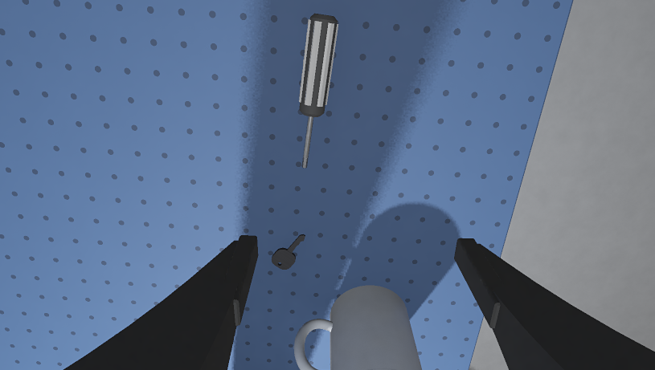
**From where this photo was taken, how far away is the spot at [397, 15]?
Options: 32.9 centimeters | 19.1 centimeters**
32.9 centimeters

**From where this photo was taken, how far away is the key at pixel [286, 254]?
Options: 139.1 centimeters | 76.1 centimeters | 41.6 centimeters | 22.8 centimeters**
41.6 centimeters

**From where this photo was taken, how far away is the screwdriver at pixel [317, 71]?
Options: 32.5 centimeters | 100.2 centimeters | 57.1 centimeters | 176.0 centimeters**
32.5 centimeters

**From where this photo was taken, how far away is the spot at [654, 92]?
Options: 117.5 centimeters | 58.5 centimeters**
117.5 centimeters

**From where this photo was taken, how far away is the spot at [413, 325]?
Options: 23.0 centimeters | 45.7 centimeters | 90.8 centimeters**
45.7 centimeters

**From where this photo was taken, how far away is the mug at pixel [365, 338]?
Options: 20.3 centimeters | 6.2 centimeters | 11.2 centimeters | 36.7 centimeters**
36.7 centimeters

